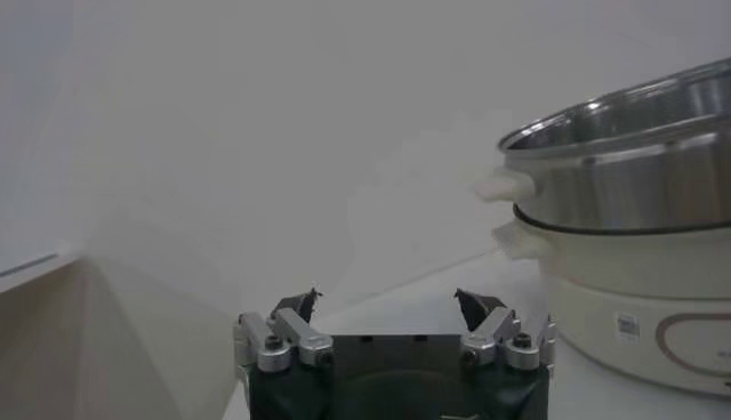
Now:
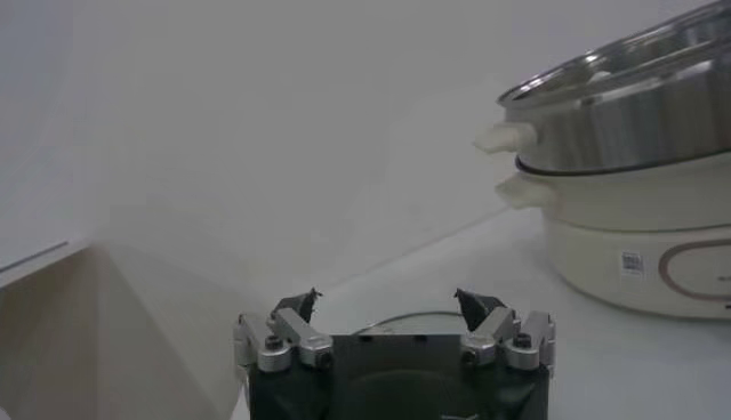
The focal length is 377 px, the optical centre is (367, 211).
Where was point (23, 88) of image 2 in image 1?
[27, 98]
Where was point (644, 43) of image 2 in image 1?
[647, 95]
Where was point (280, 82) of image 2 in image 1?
[283, 107]
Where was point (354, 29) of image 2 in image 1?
[361, 59]
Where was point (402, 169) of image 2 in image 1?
[401, 200]
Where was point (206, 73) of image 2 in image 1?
[210, 94]
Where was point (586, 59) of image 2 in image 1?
[588, 107]
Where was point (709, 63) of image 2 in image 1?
[713, 135]
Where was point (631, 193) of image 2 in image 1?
[629, 256]
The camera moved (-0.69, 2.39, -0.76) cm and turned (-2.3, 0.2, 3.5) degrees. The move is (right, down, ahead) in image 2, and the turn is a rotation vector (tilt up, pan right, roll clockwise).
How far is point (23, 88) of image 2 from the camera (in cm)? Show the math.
In image 1: (27, 98)
Lens distortion: small
Corrected for the turn = (27, 98) rotated by (2.3, -0.2, -3.5) degrees = (14, 102)
Shift in y = 102 - 88 = 14 px
Pixels from centre = 102 - 211 = -109 px
Depth = (focal length * move down - pixels from centre * move ahead) / shift = (377 * 2.39 - (-109) * (-0.76)) / 14 = (901.03 - 82.84) / 14 = 818.19 / 14 = 58.4 cm
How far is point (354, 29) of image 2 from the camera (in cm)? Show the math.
In image 1: (361, 59)
Lens distortion: small
Corrected for the turn = (361, 59) rotated by (2.3, -0.2, -3.5) degrees = (350, 42)
Shift in y = 42 - 29 = 13 px
Pixels from centre = 42 - 211 = -169 px
Depth = (focal length * move down - pixels from centre * move ahead) / shift = (377 * 2.39 - (-169) * (-0.76)) / 13 = (901.03 - 128.44) / 13 = 772.59 / 13 = 59.4 cm
